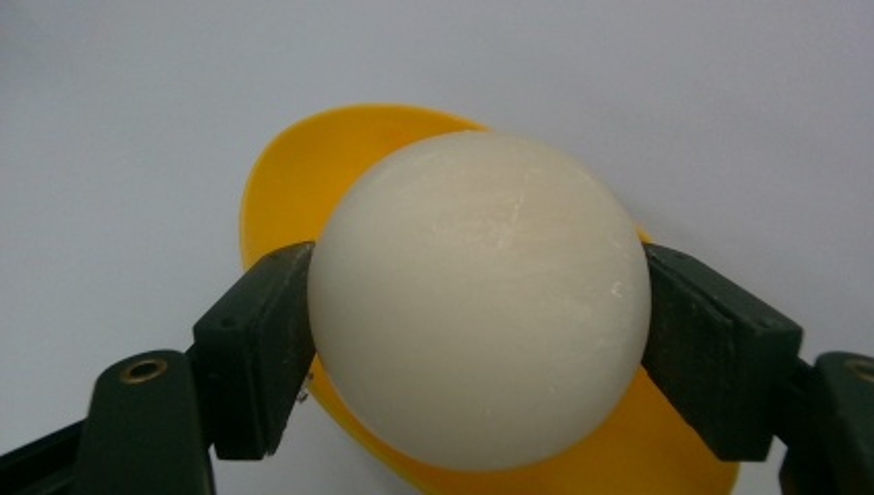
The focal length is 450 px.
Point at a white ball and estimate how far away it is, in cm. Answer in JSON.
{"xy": [481, 277], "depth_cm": 7.5}
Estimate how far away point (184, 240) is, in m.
0.180
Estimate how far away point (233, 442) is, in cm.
6.7
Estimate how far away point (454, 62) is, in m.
0.194
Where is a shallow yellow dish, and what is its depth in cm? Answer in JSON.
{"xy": [644, 454], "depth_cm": 8.4}
